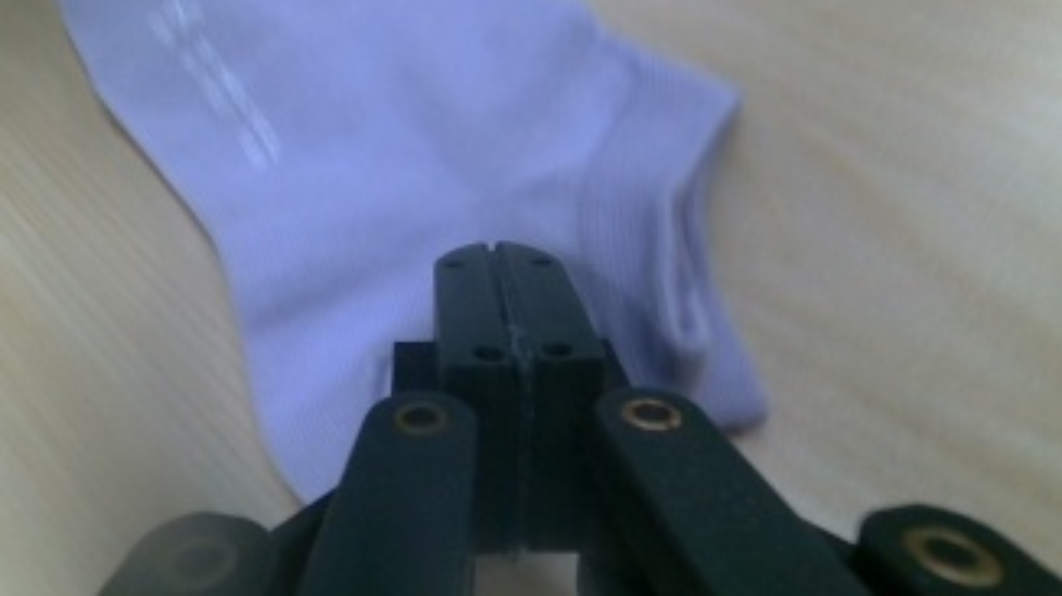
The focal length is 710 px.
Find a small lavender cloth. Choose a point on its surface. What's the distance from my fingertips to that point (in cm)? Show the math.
Where the fingertips would meet: at (484, 301), depth ≈ 11.2 cm
Small lavender cloth: at (386, 105), depth ≈ 12.8 cm
Forward = object depth - fingertip depth = 12.8 - 11.2 = 1.6 cm
Right of the fingertips ≈ -1.7 cm
Down from the fingertips ≈ -3.4 cm
Total distance = √(forward² + right² + down²) = √(1.6² + (-1.7)² + (-3.4)²) = 4.1 cm
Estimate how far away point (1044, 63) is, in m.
0.137
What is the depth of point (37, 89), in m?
0.158
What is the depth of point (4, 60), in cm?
16.4
